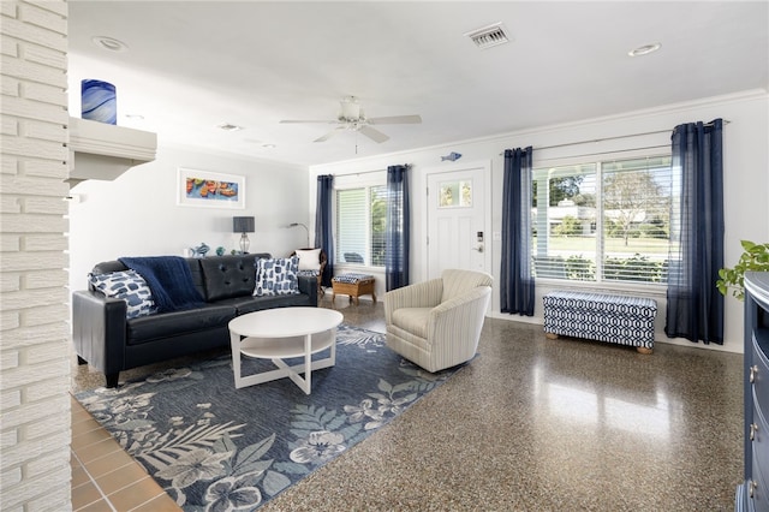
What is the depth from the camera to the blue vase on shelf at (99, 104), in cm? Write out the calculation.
Edges: (99, 79), (99, 122)
Actual size parallel to the image plane ≈ 15.0 cm
Size in the image = 122 - 79 = 43 px
Focal length ≈ 370 px
Distance from the camera = focal length * actual size / size in the image = 370 * 15.0 / 43 = 129.1 cm
